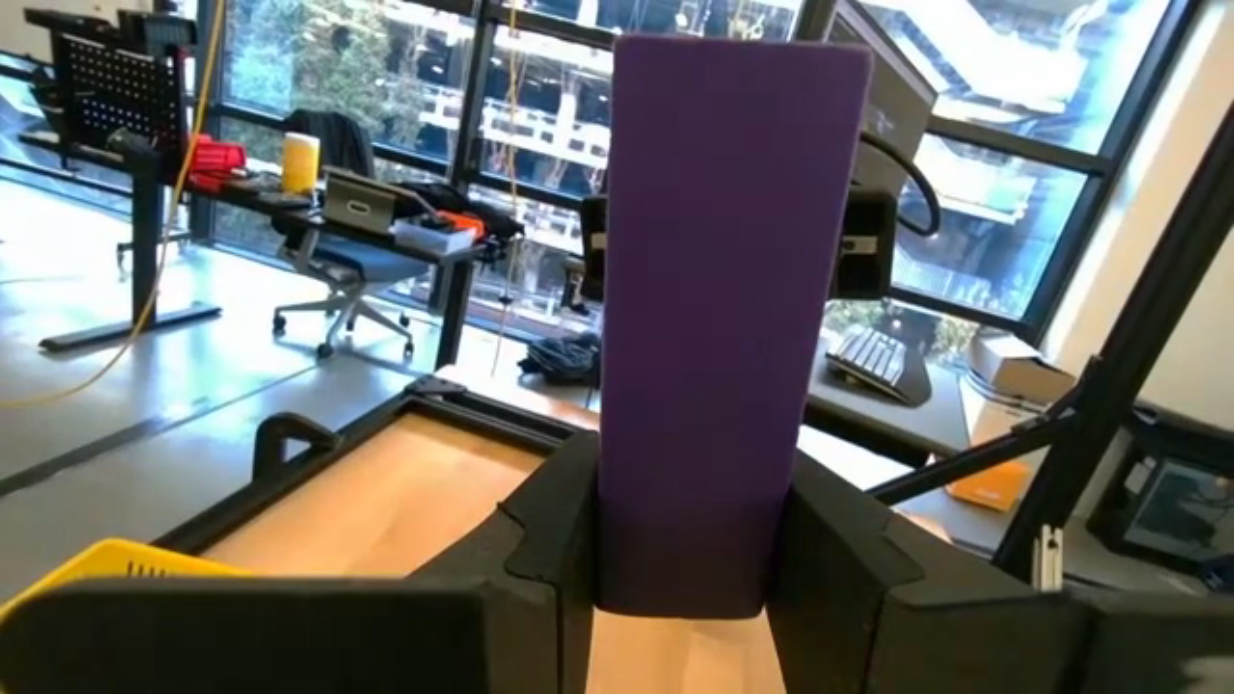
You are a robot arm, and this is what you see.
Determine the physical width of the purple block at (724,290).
~27mm
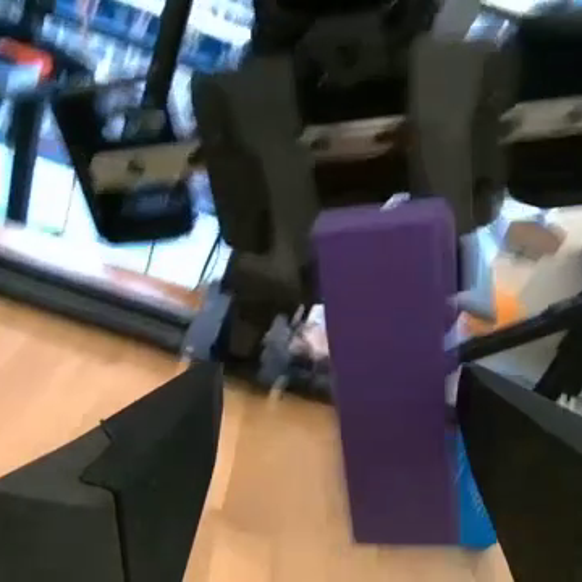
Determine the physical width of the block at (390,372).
~24mm
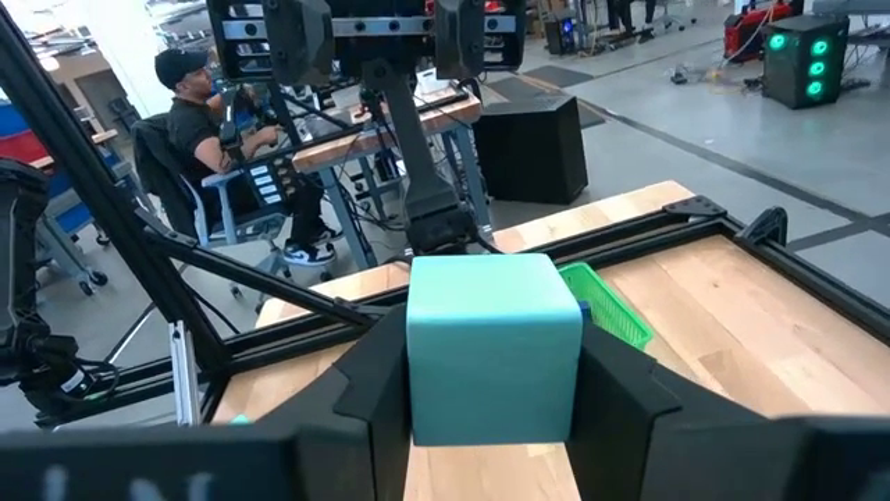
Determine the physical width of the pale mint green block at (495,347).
~31mm
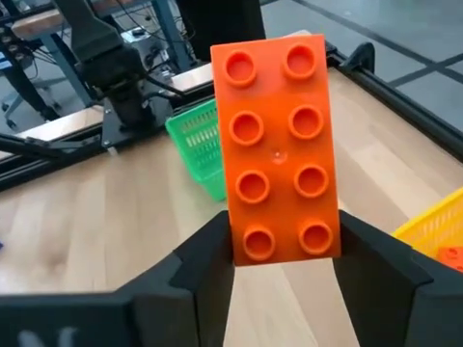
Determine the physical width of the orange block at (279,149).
~32mm
